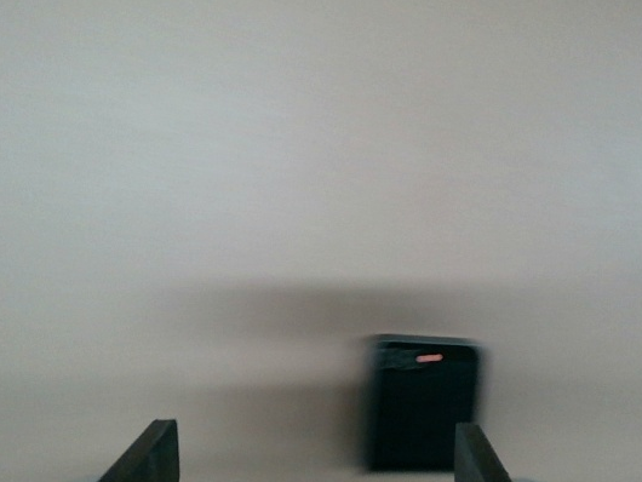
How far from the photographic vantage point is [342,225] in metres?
0.283

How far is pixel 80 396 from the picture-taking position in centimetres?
27.4

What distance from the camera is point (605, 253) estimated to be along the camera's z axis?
11.76 inches

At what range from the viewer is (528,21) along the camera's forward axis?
286 mm

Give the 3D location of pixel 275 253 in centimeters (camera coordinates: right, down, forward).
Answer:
(-2.7, 0.8, 28.0)

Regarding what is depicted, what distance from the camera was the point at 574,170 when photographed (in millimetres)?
294

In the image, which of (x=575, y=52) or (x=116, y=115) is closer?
(x=116, y=115)

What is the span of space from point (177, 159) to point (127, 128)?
31mm

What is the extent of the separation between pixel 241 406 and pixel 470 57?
254mm

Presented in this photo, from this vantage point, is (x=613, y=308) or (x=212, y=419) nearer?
(x=212, y=419)

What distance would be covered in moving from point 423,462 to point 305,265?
0.134 metres

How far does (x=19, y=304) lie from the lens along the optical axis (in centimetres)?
26.9

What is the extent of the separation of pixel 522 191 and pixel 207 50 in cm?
20.8

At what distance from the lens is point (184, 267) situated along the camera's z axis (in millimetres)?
276

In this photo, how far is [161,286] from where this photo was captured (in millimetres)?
275

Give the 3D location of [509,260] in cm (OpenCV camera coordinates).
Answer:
(12.0, 1.3, 29.3)

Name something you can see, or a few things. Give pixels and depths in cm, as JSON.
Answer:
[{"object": "small black flip phone", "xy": [423, 402], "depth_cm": 26.4}]
